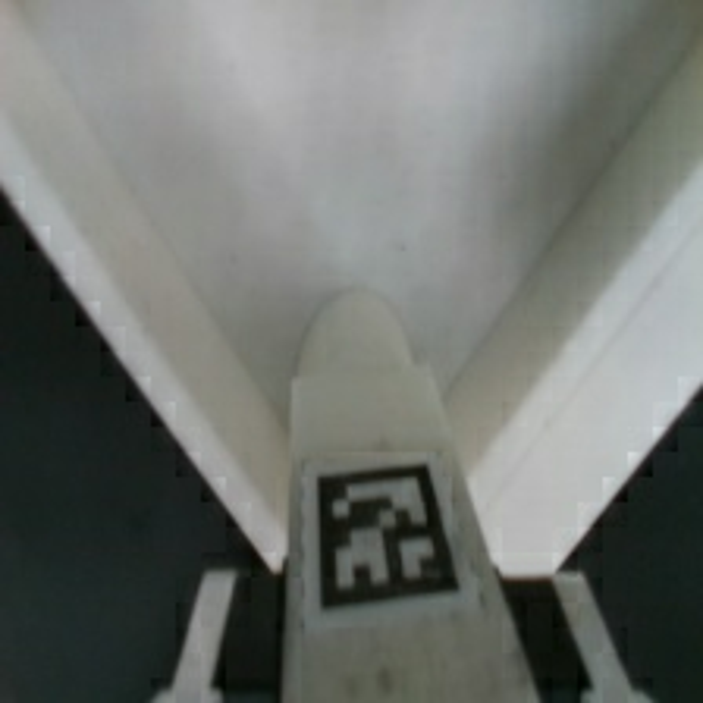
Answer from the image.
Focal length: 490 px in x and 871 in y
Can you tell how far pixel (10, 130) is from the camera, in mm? 99 mm
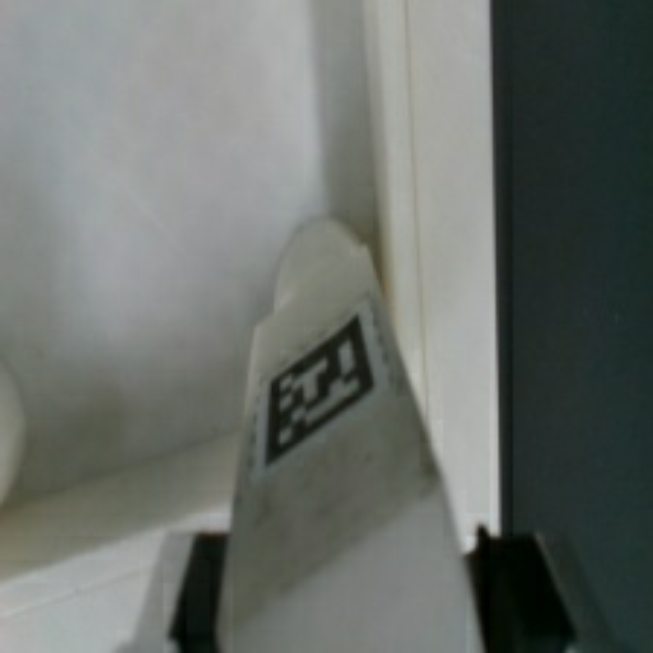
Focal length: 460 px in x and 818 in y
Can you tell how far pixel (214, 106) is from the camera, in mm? 138 mm
